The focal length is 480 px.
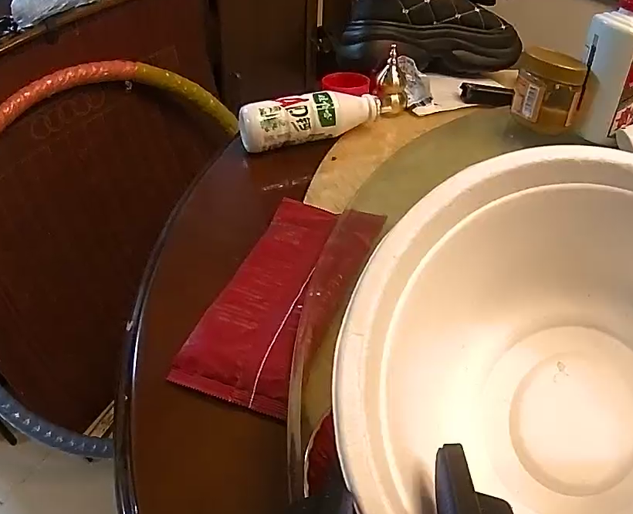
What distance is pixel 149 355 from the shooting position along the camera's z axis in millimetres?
291

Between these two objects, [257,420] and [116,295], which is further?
[116,295]

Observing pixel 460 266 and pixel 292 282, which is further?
pixel 292 282

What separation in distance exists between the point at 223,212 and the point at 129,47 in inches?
32.94

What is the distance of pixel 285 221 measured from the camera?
36.1 cm

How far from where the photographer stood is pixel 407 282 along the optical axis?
12.3cm

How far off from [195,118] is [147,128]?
0.457ft

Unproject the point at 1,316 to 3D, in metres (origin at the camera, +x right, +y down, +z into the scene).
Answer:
(-0.680, 0.090, 0.850)

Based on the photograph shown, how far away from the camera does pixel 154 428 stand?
25.0 centimetres

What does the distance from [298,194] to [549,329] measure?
295 mm

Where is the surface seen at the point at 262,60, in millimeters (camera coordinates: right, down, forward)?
(-180, -605, 1375)

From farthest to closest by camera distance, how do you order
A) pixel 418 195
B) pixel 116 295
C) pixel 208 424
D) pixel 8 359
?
pixel 116 295
pixel 8 359
pixel 418 195
pixel 208 424

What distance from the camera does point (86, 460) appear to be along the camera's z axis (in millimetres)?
996

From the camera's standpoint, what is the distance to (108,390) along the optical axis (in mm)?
1145

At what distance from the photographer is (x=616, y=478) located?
121 millimetres

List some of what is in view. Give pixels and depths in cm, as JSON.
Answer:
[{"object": "jar", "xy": [548, 89], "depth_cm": 42.5}, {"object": "fallen milk bottle", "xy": [305, 120], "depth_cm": 45.2}, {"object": "red packet", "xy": [266, 309], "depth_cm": 29.3}, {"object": "white liquor bottle", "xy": [621, 62], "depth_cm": 38.8}, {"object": "white bowl", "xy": [583, 355], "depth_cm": 14.3}]

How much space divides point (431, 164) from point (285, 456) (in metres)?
0.283

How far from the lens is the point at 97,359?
1.100 m
